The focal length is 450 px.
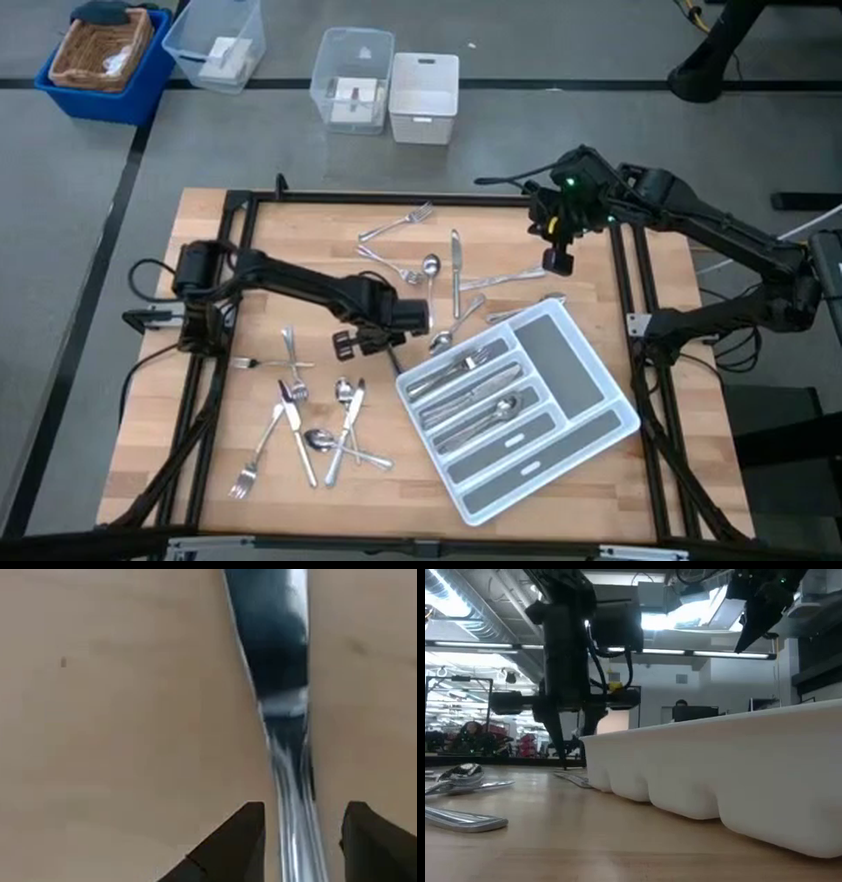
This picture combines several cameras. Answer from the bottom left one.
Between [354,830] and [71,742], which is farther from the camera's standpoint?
[71,742]

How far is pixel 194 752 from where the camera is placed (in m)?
0.118

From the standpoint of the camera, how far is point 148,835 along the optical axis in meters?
0.126

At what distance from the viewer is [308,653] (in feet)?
0.357

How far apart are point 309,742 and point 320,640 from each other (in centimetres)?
2.7

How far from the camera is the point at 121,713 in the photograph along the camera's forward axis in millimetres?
114

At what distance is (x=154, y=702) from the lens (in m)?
0.113

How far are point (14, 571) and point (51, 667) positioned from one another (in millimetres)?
22

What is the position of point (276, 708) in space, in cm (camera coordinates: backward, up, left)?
(-11.2, 0.4, -1.7)

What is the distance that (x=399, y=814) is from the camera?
124 mm

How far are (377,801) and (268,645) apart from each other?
0.055m

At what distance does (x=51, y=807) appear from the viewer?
12.3cm

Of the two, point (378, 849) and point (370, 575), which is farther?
point (370, 575)

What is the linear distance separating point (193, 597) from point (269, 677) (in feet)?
0.085

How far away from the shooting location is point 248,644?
0.107 metres

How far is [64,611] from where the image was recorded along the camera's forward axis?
0.106 metres

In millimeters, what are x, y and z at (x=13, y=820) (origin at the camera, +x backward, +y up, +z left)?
(-124, -26, 52)

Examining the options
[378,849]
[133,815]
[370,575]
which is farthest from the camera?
[133,815]

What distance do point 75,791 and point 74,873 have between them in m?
0.026

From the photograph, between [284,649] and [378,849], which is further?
[284,649]

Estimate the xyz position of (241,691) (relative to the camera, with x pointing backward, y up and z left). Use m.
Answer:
(-0.112, 0.008, -0.009)

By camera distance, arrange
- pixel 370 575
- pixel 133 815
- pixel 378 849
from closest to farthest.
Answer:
1. pixel 378 849
2. pixel 370 575
3. pixel 133 815
